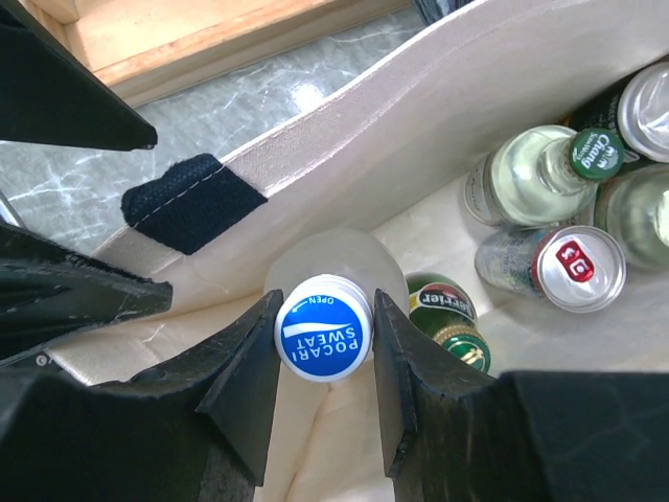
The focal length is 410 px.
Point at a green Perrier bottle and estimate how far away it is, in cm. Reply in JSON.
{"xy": [442, 311], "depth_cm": 23.6}
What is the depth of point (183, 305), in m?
0.173
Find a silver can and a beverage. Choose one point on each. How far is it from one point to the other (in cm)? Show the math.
Silver can: at (572, 267), depth ≈ 23.9 cm
Beverage: at (541, 177), depth ≈ 23.5 cm
Gap across the image ≈ 5.6 cm
Depth gap = 23.9 - 23.5 = 0.4 cm
Total distance = sqrt(gap across the image^2 + depth gap^2) = sqrt(5.6^2 + 0.4^2) = 5.6 cm
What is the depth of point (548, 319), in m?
0.306
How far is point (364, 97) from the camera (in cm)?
13.9
